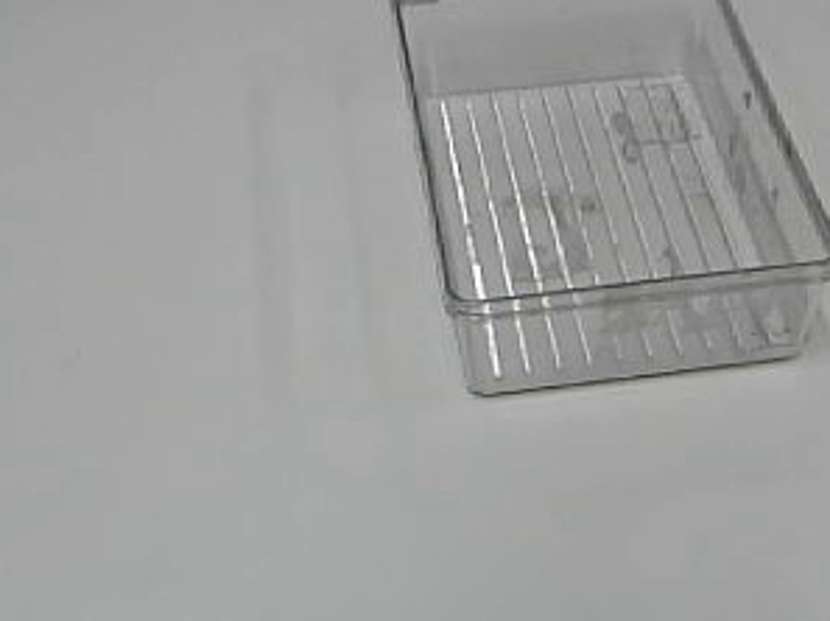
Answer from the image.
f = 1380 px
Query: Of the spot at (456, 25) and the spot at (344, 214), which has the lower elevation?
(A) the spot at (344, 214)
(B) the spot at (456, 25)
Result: (A)
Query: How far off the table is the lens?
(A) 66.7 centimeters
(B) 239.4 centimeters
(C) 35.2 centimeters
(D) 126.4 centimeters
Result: (C)
